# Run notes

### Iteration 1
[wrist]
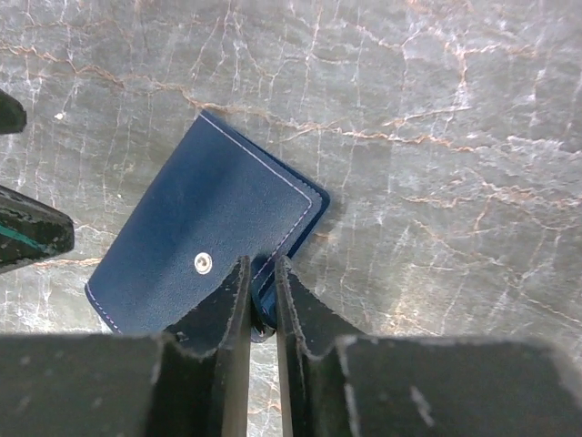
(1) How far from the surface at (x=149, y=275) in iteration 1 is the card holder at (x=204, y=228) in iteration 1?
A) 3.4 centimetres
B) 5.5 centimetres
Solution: A)
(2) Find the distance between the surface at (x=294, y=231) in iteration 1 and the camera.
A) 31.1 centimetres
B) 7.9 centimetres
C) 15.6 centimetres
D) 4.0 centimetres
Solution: C)

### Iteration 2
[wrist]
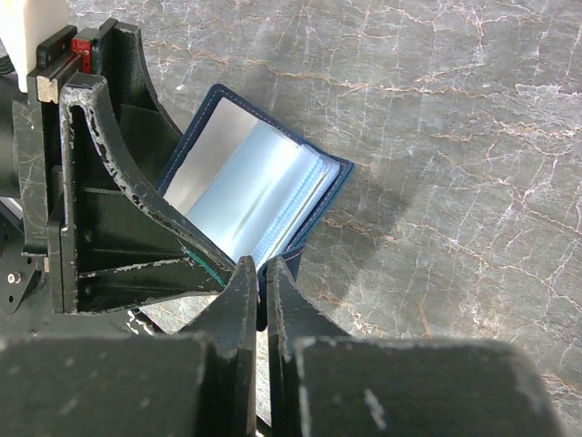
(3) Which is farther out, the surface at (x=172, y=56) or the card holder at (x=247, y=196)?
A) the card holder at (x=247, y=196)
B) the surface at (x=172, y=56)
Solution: B)
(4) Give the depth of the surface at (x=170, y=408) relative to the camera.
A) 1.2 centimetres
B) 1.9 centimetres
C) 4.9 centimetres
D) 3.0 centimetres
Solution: D)
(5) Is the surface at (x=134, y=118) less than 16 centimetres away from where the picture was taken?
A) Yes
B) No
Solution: B)

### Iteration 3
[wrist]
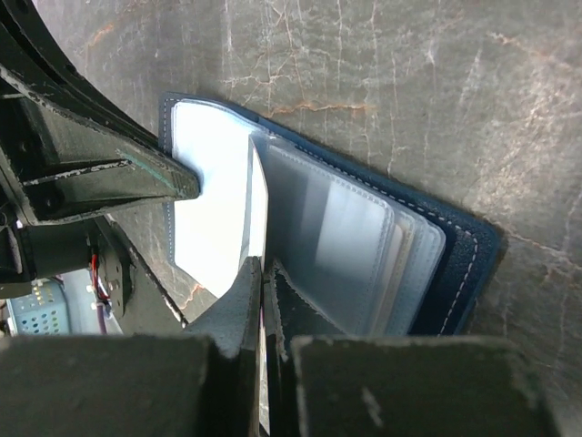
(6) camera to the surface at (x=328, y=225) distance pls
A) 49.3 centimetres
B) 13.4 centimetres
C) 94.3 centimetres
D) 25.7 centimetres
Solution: B)
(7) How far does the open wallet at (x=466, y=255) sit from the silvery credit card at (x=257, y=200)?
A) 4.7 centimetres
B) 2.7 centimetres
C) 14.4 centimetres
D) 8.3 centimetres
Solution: D)

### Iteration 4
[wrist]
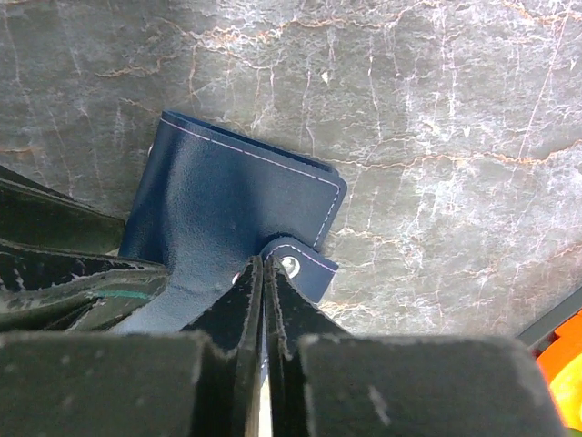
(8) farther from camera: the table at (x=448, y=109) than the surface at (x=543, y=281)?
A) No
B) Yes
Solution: A)
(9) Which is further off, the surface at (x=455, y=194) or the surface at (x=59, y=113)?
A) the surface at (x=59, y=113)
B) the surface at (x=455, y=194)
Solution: B)

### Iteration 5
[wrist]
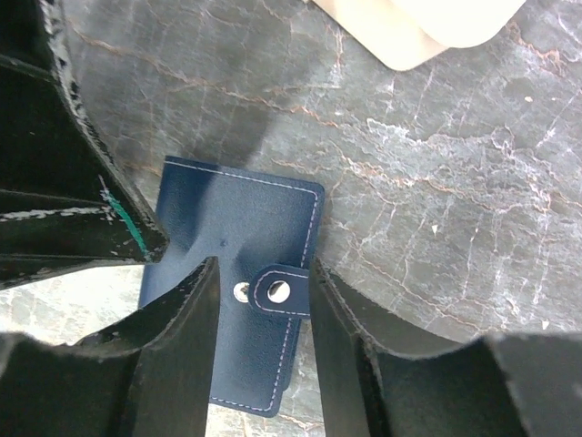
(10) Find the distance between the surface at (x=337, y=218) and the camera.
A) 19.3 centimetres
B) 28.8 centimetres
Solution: A)
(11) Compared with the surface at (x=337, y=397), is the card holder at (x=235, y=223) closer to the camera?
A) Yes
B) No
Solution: B)
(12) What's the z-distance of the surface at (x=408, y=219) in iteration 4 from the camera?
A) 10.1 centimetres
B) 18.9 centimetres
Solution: B)
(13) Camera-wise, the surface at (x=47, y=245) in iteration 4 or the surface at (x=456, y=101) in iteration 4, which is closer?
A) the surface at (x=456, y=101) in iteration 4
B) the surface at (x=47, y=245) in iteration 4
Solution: B)
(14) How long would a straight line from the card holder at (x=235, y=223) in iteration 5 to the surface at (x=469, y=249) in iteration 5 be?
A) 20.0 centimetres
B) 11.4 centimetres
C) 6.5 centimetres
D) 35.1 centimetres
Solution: B)
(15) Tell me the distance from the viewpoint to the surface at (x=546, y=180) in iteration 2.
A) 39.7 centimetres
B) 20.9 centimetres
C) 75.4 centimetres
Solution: B)
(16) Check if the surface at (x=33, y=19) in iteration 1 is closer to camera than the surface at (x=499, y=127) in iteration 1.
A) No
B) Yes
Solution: A)
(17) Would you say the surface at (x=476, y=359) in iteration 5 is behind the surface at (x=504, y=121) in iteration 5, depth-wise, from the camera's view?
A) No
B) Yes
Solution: A)
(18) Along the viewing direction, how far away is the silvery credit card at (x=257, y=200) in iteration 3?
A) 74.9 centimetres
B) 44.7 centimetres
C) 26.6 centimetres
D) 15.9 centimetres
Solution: D)
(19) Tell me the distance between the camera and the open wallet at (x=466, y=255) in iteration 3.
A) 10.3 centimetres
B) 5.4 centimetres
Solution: A)
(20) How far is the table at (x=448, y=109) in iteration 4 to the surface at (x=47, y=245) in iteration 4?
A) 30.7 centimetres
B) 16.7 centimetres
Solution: B)
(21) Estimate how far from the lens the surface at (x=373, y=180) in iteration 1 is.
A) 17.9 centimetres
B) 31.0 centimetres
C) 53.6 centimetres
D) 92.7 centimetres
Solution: A)
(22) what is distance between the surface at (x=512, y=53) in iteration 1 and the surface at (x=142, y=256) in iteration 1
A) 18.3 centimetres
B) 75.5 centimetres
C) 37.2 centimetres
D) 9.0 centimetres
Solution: A)
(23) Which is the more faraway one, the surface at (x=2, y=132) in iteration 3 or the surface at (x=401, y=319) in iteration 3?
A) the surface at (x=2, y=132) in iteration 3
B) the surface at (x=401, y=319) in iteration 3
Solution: A)
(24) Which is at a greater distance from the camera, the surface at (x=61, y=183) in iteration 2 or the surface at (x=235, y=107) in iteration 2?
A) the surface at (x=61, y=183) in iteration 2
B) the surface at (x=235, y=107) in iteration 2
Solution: B)
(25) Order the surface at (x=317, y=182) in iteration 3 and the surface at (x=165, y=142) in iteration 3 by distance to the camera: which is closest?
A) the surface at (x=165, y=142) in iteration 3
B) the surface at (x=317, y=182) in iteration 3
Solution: B)
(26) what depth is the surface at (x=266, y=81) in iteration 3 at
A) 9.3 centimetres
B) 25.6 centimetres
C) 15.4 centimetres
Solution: C)
